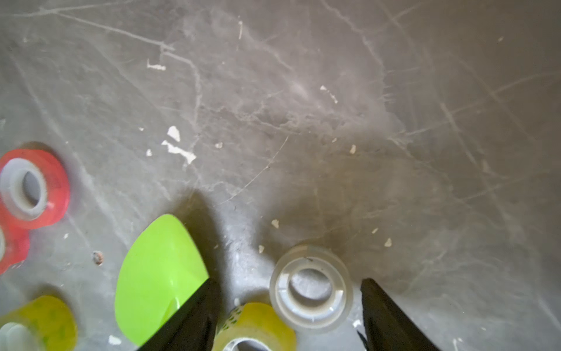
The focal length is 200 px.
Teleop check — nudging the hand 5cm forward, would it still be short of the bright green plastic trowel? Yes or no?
No.
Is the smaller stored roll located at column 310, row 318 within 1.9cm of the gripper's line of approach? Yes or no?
No.
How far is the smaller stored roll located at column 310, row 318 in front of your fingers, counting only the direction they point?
1.0cm.
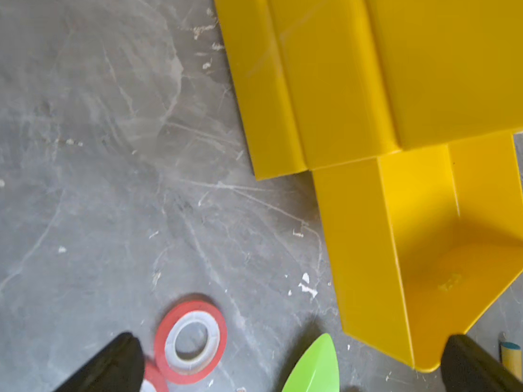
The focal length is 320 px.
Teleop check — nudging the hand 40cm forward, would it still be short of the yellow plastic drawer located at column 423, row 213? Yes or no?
No.
